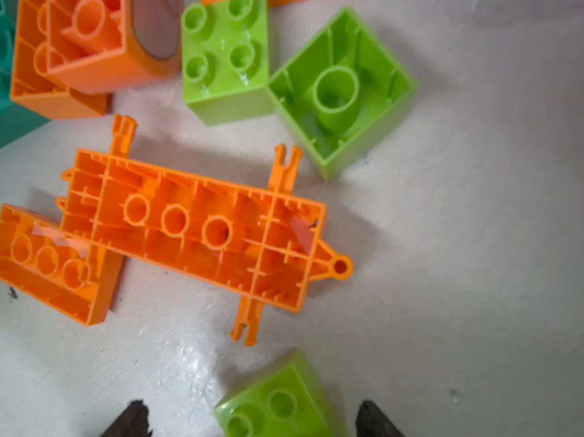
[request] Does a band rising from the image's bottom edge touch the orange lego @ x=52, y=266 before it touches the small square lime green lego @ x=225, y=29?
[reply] yes
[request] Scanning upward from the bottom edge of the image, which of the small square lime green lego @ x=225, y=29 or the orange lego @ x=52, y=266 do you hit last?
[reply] the small square lime green lego
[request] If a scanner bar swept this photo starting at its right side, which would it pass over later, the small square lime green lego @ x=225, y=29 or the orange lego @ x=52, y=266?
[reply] the orange lego
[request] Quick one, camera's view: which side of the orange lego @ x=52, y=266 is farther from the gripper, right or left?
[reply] left
